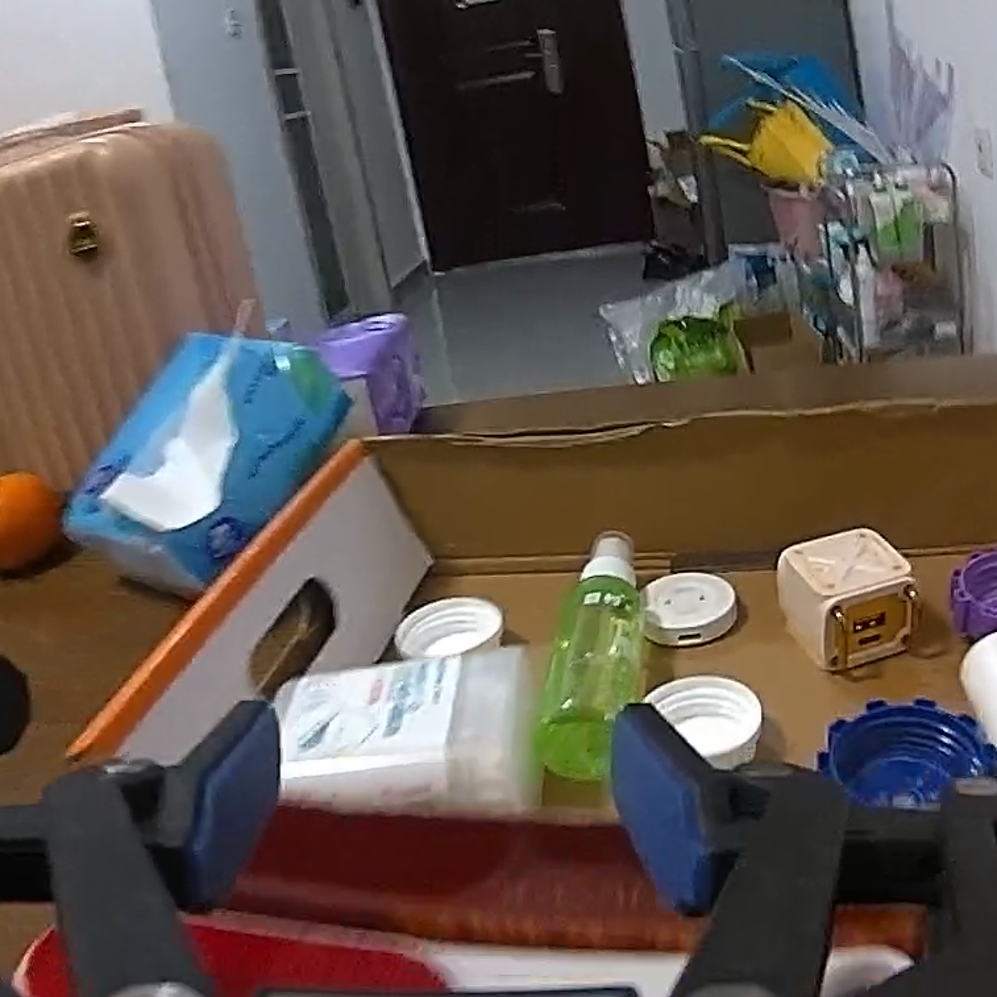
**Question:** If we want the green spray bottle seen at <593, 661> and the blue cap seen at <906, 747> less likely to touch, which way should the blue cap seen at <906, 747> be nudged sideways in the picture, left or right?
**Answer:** Right

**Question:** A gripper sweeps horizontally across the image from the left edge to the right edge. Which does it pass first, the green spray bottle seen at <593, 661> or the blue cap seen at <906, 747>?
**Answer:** The green spray bottle

